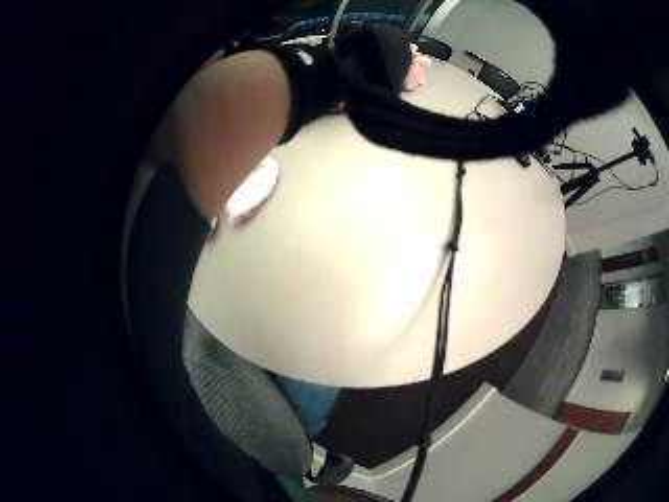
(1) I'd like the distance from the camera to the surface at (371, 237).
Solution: 17.9 cm
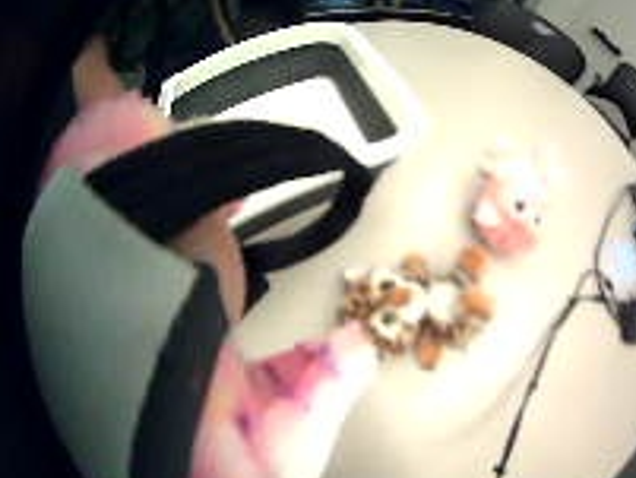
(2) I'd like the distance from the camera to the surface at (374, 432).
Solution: 24.5 cm
